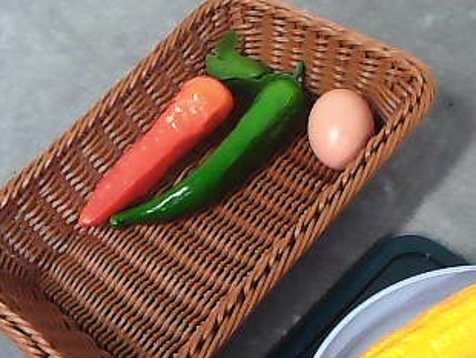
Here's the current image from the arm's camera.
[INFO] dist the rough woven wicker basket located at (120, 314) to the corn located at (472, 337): 8.4 inches.
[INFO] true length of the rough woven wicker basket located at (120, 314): 11.2 inches.
